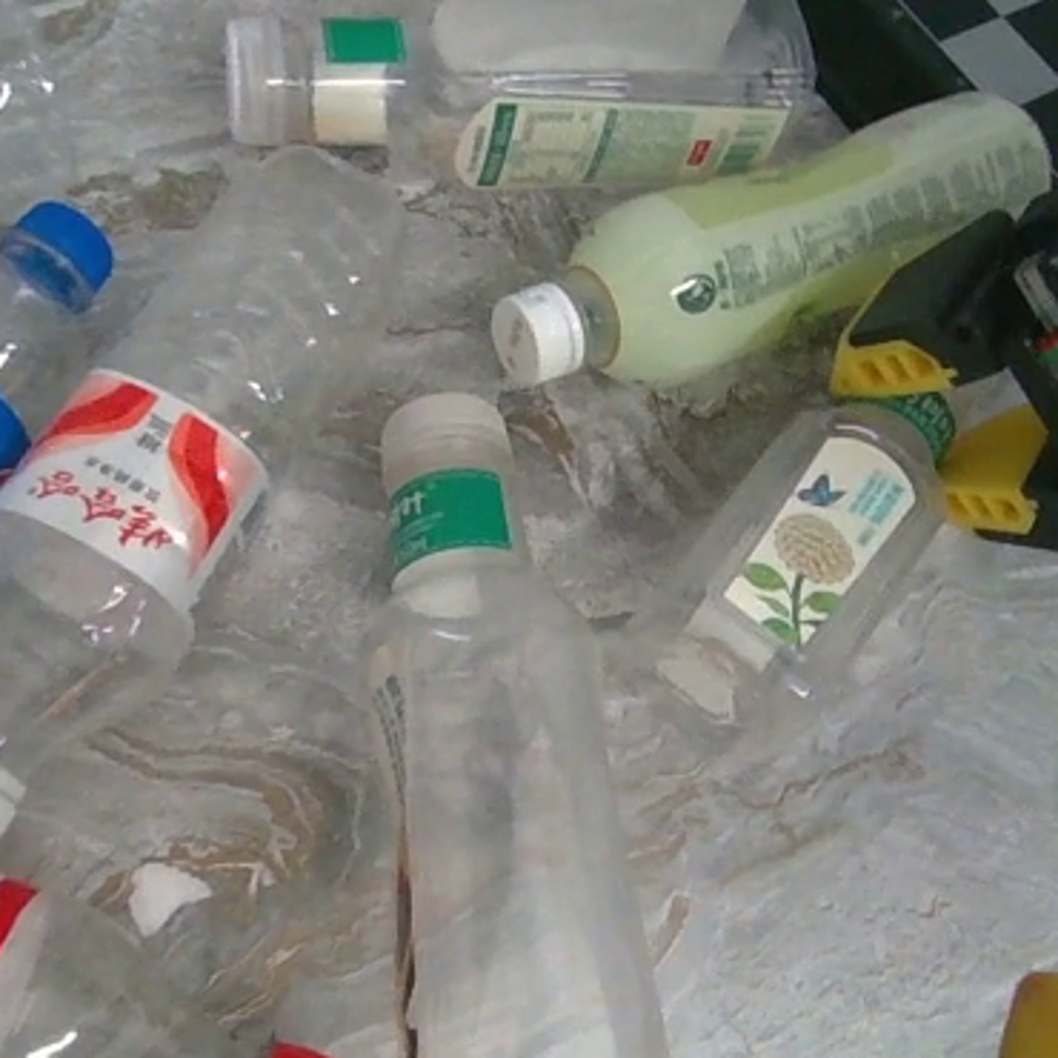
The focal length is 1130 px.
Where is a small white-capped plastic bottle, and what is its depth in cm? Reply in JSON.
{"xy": [533, 78], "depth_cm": 38.1}
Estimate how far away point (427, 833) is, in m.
0.269
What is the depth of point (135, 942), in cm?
30.5
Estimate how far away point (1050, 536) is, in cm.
34.3
